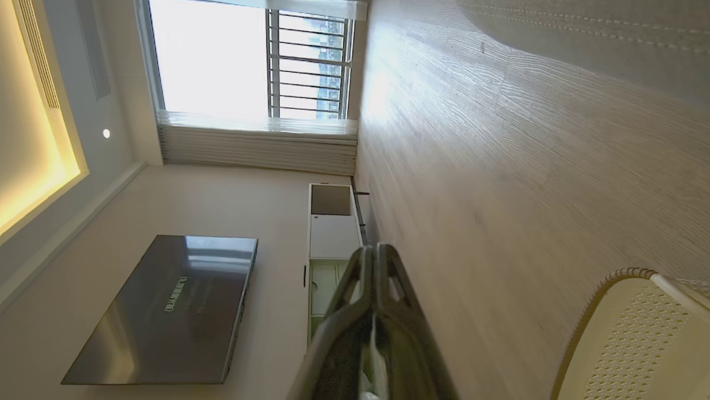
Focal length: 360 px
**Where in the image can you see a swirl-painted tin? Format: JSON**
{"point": null}

**television visible? Format: JSON**
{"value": true}

**How far is the surface at (254, 104) from where the picture was taken, in feet? Format: JSON**
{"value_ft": 12.0}

